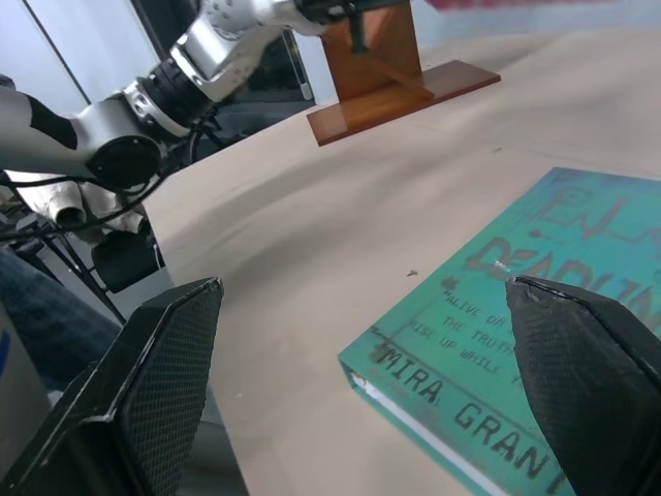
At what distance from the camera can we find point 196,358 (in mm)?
84

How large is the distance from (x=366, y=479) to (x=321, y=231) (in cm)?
25.2

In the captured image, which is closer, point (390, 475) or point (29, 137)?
point (390, 475)

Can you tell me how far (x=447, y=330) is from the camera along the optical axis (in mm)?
237

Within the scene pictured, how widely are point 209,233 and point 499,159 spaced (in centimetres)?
34.1

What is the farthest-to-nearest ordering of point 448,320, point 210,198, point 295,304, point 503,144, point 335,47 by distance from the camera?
point 335,47, point 210,198, point 503,144, point 295,304, point 448,320

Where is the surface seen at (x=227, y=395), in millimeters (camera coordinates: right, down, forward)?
(-66, 100, 280)

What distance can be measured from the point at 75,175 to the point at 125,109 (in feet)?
0.262

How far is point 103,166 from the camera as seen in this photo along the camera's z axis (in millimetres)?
388

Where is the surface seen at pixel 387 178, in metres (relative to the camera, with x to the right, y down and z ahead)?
(0.073, -0.081, 0.467)

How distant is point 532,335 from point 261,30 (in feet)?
1.163

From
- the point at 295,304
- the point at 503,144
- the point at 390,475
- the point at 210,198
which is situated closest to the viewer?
the point at 390,475

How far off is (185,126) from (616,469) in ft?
1.395

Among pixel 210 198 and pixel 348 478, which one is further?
pixel 210 198

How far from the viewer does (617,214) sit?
0.268m

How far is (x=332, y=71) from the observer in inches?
28.58

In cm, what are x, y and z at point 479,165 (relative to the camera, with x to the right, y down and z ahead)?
(16.1, -8.7, 42.2)

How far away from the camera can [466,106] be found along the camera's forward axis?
570 mm

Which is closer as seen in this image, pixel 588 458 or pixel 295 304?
pixel 588 458

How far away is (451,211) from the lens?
1.212 ft

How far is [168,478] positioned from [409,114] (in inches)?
24.42

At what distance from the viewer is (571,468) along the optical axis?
0.240 ft

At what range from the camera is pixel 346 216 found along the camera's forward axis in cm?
42.6
